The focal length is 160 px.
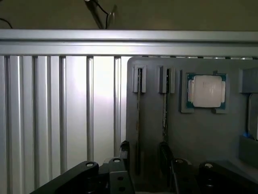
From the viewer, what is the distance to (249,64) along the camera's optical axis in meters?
0.219

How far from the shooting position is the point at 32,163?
22.7 cm

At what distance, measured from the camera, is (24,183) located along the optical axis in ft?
0.752

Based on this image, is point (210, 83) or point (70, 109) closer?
point (210, 83)

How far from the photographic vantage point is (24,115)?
8.91 inches

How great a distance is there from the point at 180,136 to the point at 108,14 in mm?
1004

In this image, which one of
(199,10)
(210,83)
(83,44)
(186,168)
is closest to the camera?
(186,168)

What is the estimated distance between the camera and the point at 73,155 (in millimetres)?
229

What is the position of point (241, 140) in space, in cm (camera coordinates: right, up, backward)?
(15.6, -5.8, -21.5)

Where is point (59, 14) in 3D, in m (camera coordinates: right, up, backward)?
(-0.446, 0.545, -1.010)

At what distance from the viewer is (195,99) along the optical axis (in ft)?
0.674

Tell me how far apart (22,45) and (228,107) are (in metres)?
0.298

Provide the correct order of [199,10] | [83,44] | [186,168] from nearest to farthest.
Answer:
1. [186,168]
2. [83,44]
3. [199,10]

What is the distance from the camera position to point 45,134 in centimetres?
22.8

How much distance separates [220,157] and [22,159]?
0.930 feet

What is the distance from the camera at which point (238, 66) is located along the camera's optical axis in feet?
0.717

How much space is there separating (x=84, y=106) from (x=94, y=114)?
1.7 centimetres

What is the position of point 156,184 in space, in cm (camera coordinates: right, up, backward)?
(3.9, -11.9, -21.9)

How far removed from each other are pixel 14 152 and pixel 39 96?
0.090 metres

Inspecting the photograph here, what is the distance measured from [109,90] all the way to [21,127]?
0.138m

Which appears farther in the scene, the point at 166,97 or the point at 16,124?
the point at 16,124

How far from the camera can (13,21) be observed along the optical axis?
100.2 centimetres

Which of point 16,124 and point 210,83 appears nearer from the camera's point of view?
point 210,83
